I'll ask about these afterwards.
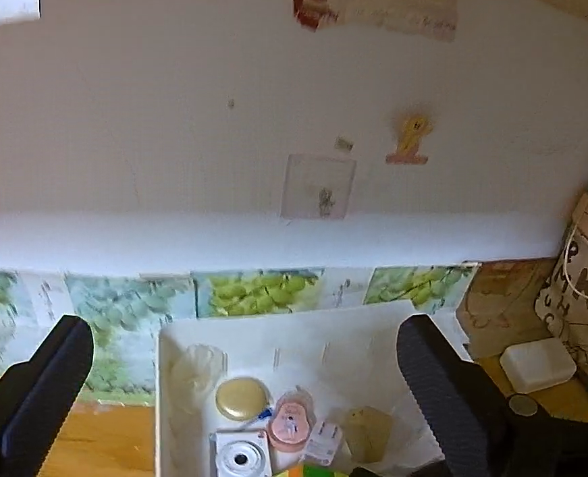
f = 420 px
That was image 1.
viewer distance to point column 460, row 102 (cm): 39
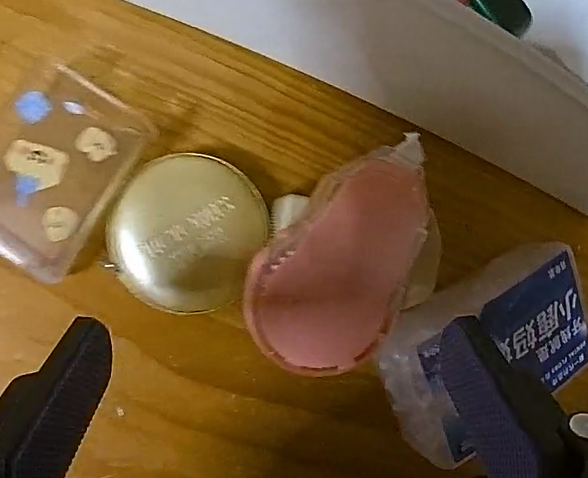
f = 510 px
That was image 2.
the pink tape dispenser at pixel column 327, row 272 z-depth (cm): 14
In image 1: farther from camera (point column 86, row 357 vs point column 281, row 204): point column 281, row 204
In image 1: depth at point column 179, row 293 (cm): 45
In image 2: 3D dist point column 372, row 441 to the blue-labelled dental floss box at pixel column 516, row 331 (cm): 7
